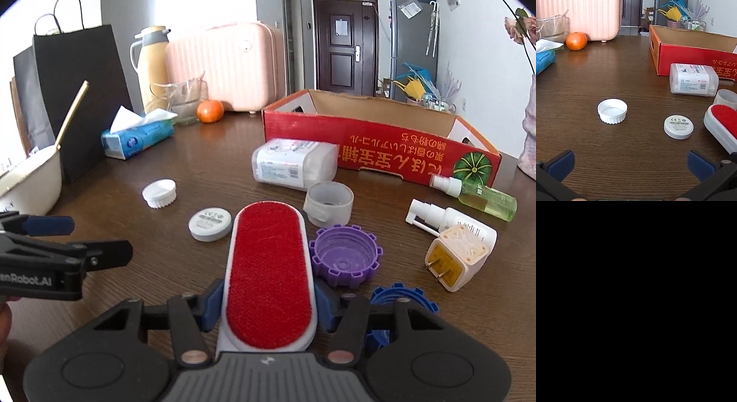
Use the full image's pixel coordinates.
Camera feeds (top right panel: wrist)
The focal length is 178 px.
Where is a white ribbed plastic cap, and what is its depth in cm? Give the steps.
Location: (612, 111)
Opposite edges: (597, 112), (627, 110)
Apparent size = √((627 - 597)² + (112 - 110)²) = 30 px
True size ≈ 4.1 cm
Distance from the camera = focal length · true size / apparent size = 178 · 4.1 / 30 = 24.3 cm
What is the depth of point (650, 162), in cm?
19.2
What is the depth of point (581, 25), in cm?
51.5
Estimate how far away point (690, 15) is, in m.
2.089
